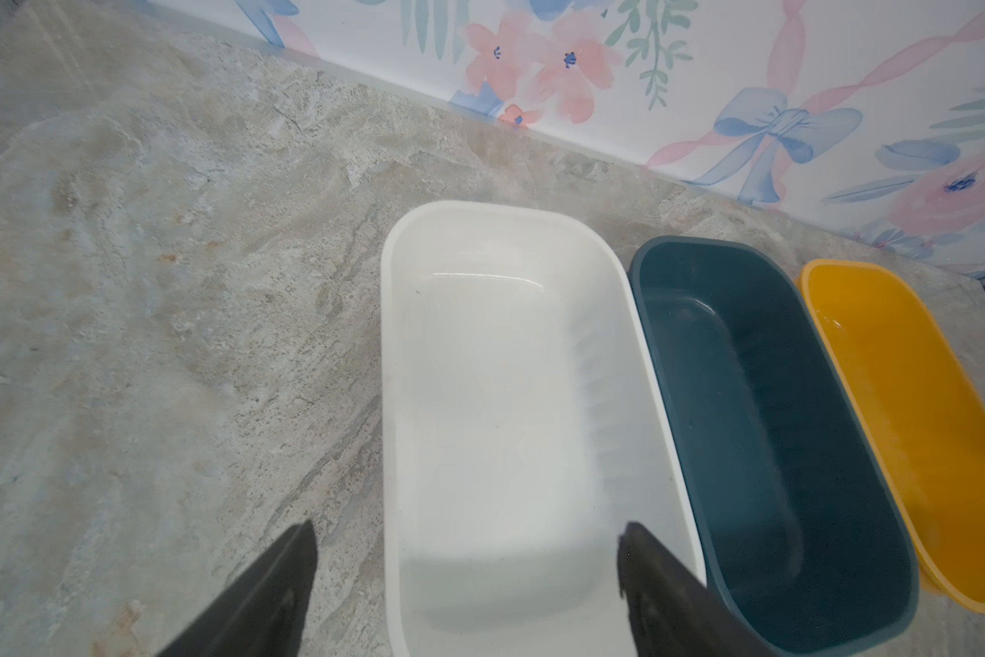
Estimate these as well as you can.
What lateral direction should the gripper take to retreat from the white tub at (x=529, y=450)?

left

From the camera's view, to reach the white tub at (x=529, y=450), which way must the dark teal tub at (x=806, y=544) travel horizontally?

left

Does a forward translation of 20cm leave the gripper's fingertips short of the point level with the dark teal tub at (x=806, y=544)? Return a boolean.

false

